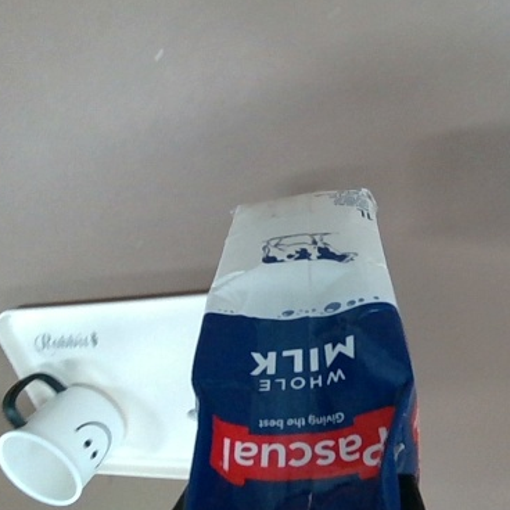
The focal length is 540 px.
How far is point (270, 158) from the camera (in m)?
0.403
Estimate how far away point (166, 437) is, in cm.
58.0
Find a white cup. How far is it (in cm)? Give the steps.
Position in the image: (54, 451)
Edges: (4, 399), (96, 466)
Size in pixels = sqrt((96 - 4)^2 + (466 - 399)^2) = 114 px
Physical size ≈ 11.0 cm
Distance = focal length * physical size / size in pixels = 540 * 11.0 / 114 = 52.1 cm
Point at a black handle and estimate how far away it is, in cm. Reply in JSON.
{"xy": [9, 405], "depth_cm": 52.0}
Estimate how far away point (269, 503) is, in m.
0.118
